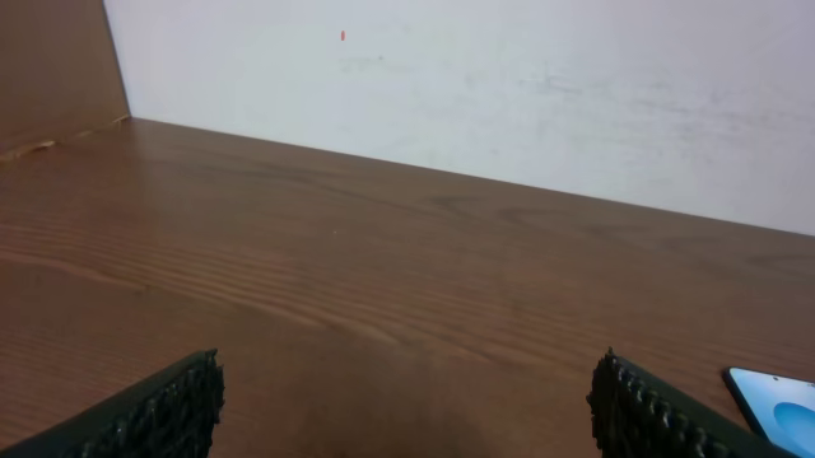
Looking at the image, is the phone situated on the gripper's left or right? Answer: right
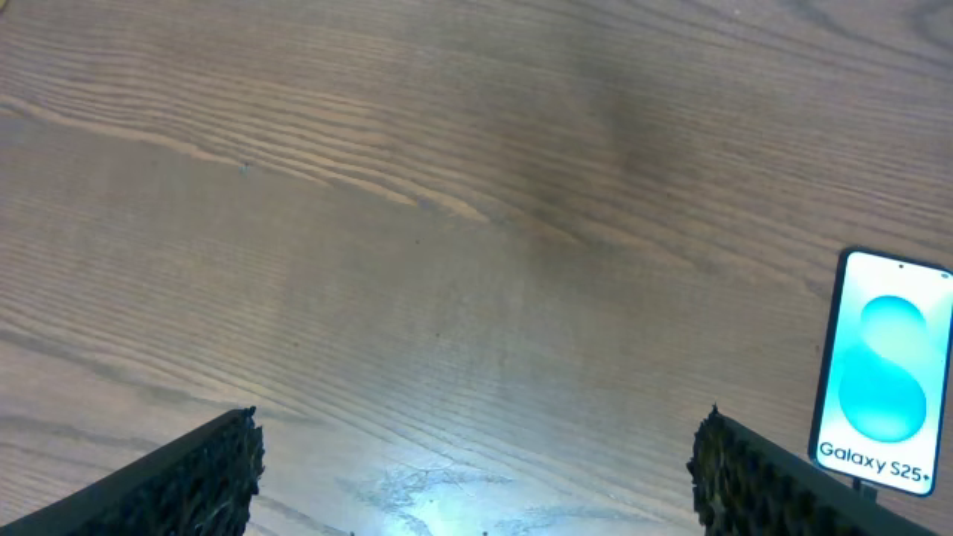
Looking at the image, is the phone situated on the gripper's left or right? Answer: right
